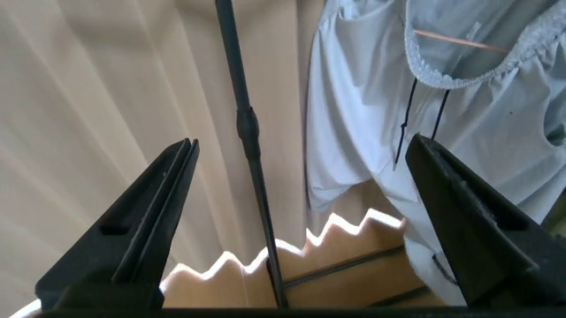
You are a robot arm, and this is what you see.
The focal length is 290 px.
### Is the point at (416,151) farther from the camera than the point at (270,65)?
no

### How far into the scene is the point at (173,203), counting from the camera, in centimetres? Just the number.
15.9

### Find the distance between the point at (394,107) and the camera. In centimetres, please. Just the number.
60.5

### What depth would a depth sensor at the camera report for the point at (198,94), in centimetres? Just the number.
64.1

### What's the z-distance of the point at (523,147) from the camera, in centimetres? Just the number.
49.7

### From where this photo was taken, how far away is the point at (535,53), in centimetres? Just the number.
41.7

